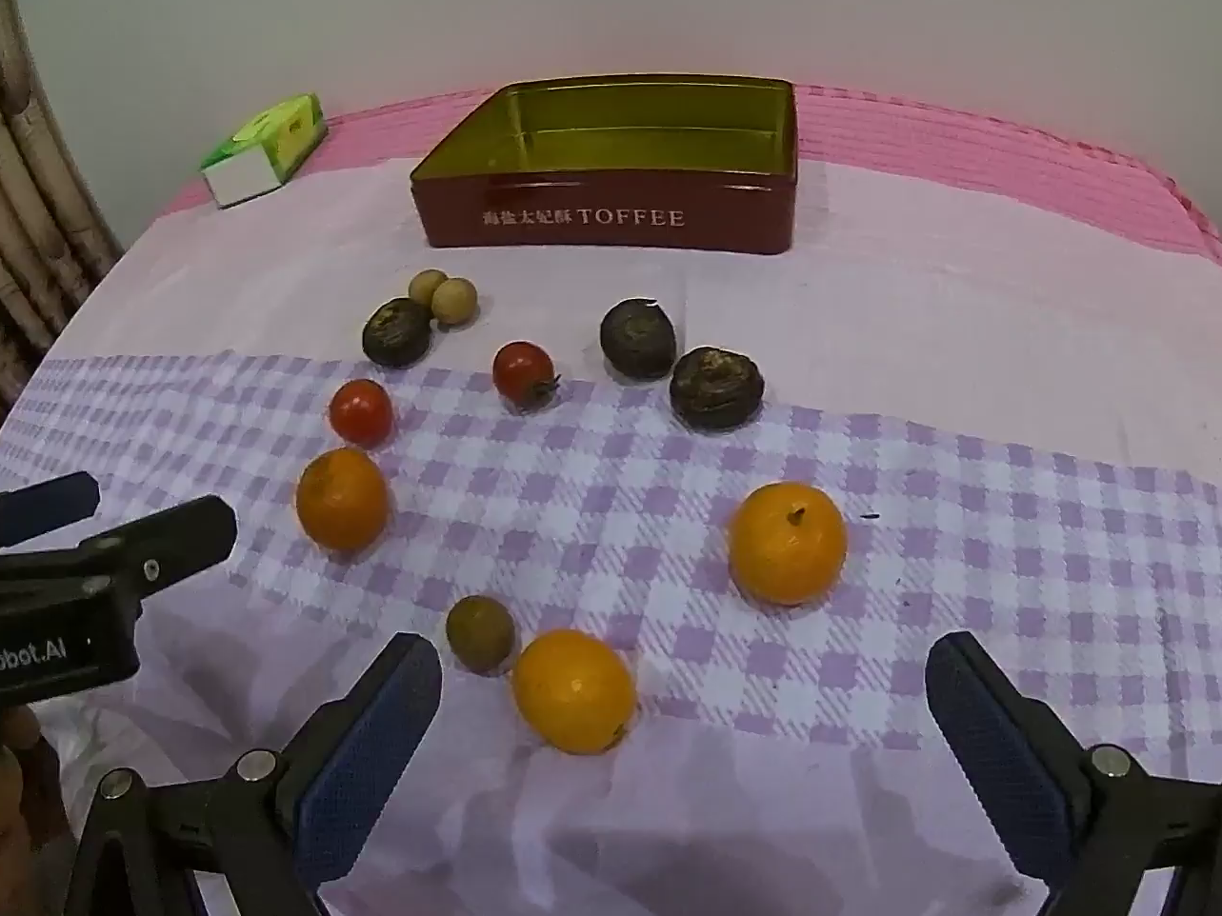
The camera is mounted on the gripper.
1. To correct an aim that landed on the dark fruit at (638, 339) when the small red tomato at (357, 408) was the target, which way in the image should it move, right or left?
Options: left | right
left
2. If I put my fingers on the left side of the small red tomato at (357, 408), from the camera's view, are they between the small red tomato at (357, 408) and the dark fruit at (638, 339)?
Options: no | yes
no
